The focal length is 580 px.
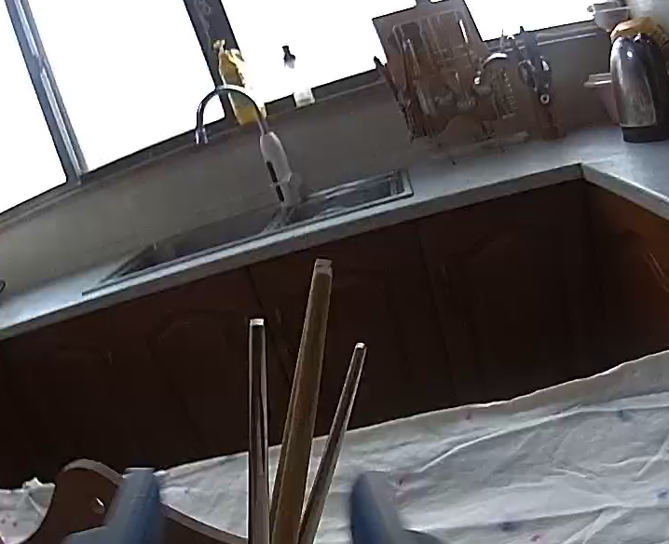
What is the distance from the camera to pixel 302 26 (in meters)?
1.73

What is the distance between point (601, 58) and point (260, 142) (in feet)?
3.47

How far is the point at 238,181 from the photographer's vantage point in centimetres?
174.0

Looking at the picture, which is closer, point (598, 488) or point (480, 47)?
point (598, 488)

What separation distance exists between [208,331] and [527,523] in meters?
0.99

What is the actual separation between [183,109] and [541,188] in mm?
1237

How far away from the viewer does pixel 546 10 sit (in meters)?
1.64

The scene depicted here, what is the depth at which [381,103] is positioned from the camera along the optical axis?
1.63 meters

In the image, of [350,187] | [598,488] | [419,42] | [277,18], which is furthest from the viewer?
[277,18]

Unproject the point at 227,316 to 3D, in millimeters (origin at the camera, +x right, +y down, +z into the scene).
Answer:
(-229, 95, 1219)

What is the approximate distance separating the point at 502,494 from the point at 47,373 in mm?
1258

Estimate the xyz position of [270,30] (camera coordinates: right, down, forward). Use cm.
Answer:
(-18.2, -78.6, 174.0)

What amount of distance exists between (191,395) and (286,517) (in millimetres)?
1197

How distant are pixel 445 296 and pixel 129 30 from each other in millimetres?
1406

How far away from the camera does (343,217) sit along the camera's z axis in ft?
3.87

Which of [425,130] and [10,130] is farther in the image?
[10,130]

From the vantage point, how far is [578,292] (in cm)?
115.3

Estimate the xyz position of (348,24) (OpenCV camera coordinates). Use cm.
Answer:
(6.7, -78.9, 171.8)

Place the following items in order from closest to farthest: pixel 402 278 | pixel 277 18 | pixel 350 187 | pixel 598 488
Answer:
pixel 598 488 < pixel 402 278 < pixel 350 187 < pixel 277 18

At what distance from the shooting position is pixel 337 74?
1752 millimetres

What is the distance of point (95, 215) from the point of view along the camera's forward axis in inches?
72.08

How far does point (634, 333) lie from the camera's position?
98.1 centimetres

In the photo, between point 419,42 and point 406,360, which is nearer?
point 406,360
